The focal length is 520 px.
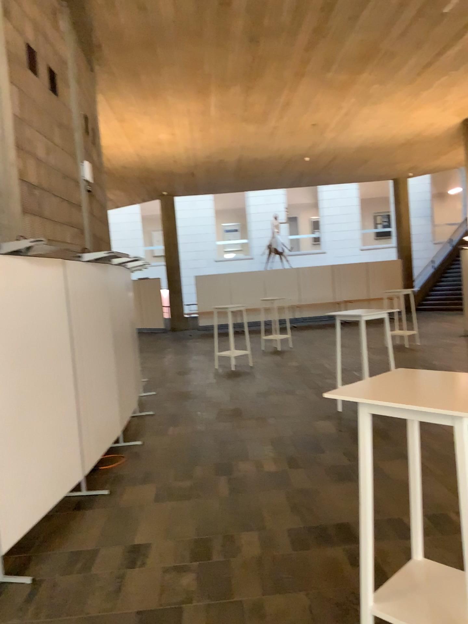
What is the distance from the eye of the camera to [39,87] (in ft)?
14.9

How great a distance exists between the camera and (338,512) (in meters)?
3.51

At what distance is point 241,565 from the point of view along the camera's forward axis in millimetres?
2984

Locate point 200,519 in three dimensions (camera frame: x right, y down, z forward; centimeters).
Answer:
(-23, 148, 358)

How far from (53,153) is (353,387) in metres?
4.00

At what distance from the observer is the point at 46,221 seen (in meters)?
4.56

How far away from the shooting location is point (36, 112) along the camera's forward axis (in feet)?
14.7

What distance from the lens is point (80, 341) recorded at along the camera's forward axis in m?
4.45

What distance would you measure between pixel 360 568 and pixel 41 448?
7.82 feet

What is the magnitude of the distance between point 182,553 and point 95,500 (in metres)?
1.17

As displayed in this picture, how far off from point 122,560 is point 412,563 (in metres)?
1.72

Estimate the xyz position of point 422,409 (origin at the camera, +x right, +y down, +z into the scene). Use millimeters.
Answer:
(657, 363, 1803)

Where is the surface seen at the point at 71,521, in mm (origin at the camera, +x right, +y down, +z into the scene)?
(-1153, 1538, 3680)

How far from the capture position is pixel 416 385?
6.84ft

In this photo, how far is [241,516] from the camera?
357cm

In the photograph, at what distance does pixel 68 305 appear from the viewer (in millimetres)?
4250

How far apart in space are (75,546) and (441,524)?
91.3 inches
